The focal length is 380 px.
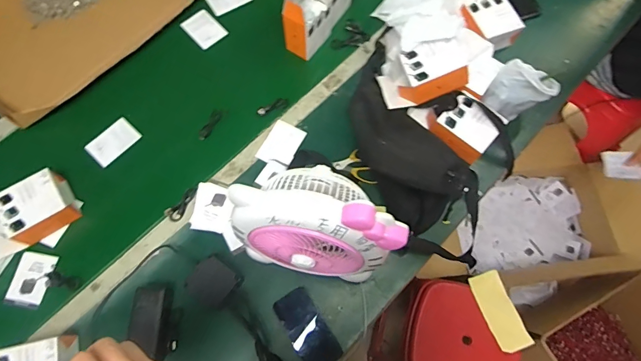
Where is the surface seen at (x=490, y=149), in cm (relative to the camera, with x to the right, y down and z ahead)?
(34.7, -6.3, 78.7)

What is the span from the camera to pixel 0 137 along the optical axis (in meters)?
0.847

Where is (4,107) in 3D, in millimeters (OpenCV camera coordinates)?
(-673, -156, 819)

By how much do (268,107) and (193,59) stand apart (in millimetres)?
222

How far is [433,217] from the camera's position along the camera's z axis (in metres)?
0.755

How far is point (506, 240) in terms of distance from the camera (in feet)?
4.530

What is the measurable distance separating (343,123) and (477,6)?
0.412 m

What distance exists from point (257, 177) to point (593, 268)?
1022 mm

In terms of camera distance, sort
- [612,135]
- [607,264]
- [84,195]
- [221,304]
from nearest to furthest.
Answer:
[221,304], [84,195], [607,264], [612,135]

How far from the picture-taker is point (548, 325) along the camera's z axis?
1.060 m

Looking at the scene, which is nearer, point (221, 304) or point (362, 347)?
point (221, 304)

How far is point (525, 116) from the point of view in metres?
0.833

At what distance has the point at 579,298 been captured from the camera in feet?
3.647

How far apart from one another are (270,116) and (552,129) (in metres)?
1.038

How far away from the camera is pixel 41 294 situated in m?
0.732

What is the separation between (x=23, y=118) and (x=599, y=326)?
5.634 ft

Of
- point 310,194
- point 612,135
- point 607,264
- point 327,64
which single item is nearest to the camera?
point 310,194

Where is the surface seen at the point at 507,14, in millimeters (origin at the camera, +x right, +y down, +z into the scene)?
(421, -372, 869)

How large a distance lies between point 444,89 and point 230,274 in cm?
55.0

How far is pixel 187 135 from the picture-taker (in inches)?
33.00

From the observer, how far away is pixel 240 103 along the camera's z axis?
0.858 metres

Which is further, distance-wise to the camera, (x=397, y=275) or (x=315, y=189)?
(x=397, y=275)

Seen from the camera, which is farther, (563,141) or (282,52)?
(563,141)
